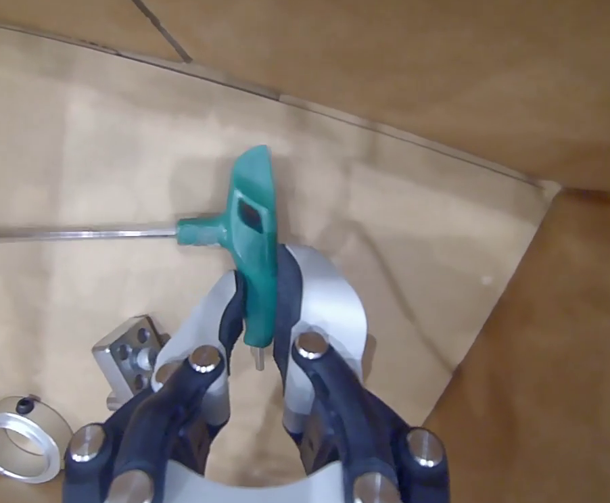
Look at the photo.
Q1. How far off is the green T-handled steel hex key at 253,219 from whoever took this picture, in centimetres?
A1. Estimated at 10.9 cm.

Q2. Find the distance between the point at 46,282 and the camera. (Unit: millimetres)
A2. About 126 mm from the camera.

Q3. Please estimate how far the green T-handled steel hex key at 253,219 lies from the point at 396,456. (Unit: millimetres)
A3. Around 79 mm, point to point.

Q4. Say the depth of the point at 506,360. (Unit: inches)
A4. Estimated at 5.1 in.

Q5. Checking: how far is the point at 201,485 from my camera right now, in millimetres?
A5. About 56 mm.

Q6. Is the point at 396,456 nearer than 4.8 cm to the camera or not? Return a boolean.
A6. false

